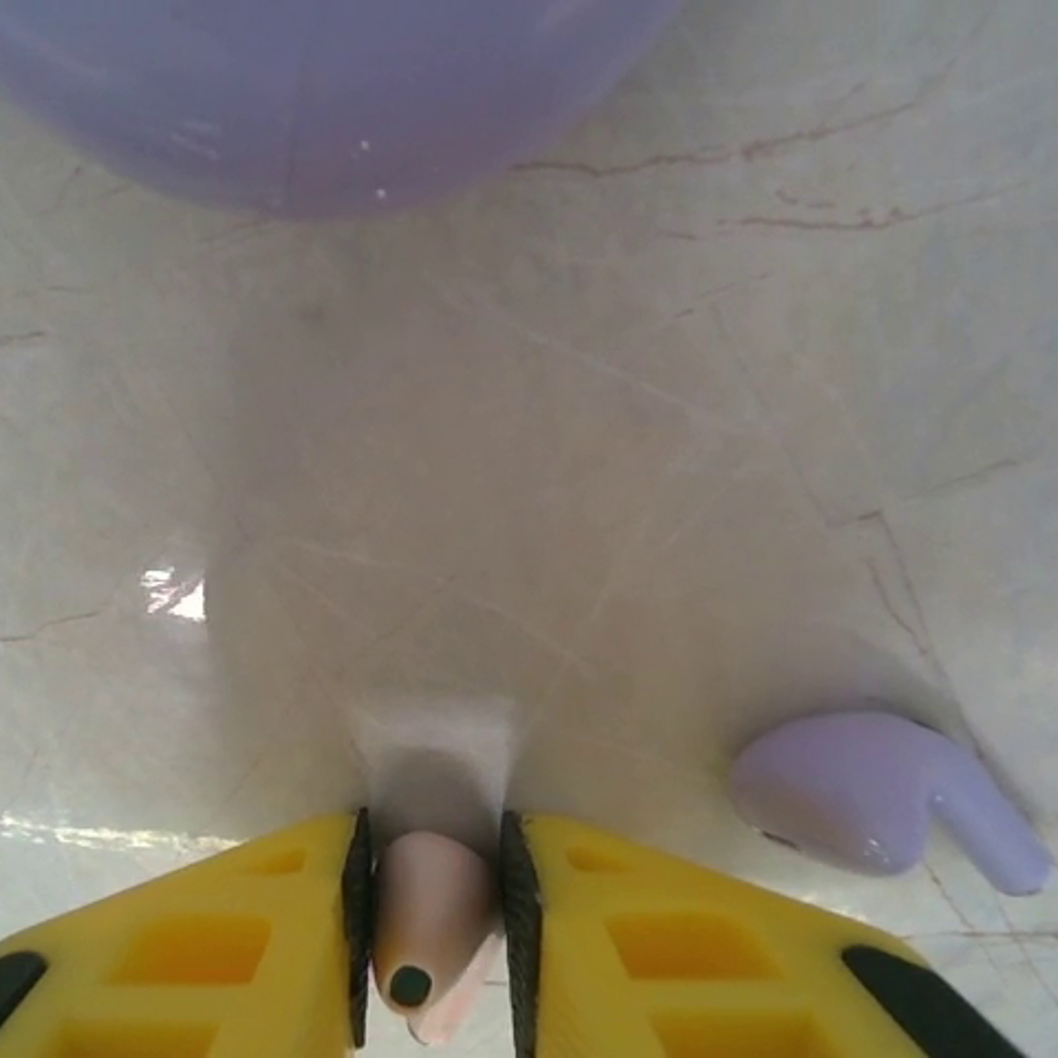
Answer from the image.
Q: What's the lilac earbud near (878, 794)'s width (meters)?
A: 0.013 m
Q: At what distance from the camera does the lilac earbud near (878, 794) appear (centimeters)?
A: 7.3 cm
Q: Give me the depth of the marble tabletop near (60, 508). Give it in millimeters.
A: 77 mm
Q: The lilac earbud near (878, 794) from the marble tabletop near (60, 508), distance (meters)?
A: 0.075 m
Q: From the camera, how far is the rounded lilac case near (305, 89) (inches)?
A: 2.4 in
